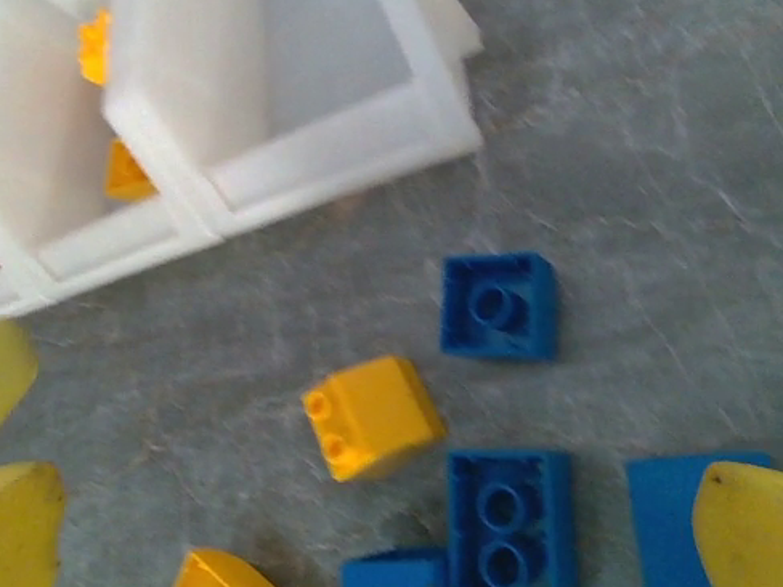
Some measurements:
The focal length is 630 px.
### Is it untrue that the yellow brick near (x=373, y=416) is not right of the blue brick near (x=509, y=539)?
no

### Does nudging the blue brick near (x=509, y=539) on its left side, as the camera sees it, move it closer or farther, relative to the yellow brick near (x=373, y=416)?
farther

